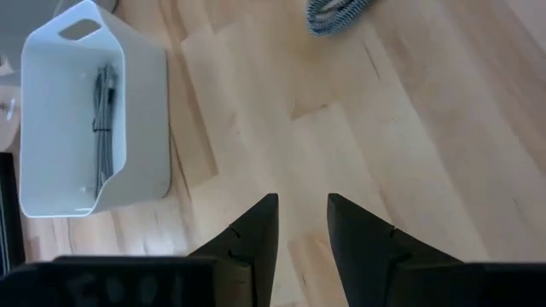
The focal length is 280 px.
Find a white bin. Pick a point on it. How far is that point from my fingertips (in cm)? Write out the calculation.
Where the fingertips would meet: pixel (301, 204), depth ~ 11.0 cm
White bin: pixel (81, 120), depth ~ 33.5 cm
Ahead = object depth - fingertip depth = 33.5 - 11.0 = 22.5 cm
Right of the fingertips ~ -24.8 cm
Down from the fingertips ~ -6.2 cm
Total distance = sqrt(ahead**2 + right**2 + down**2) = sqrt(22.5**2 + (-24.8)**2 + (-6.2)**2) = 34.1 cm
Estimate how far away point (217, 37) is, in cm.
27.9
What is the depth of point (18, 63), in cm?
38.5
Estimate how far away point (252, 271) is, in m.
0.060
